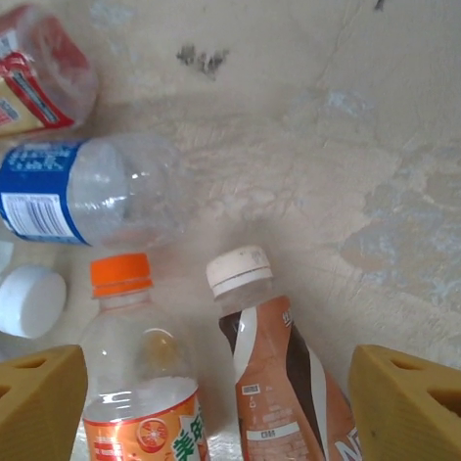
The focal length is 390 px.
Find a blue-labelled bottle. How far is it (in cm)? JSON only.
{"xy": [103, 192], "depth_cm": 17.8}
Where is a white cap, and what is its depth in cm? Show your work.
Location: (31, 297)
Edge pixels: (18, 336), (41, 267)
Span in the image = √((41 − 18)² + (336 − 267)²) = 73 px
True span ≈ 3.8 cm
Depth = focal length × true span / span in the image = 390 × 3.8 / 73 = 20.3 cm
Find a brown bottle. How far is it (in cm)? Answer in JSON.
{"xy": [294, 412], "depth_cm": 15.9}
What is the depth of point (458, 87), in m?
0.19
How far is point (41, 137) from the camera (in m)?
0.21
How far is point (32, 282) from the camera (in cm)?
21.0
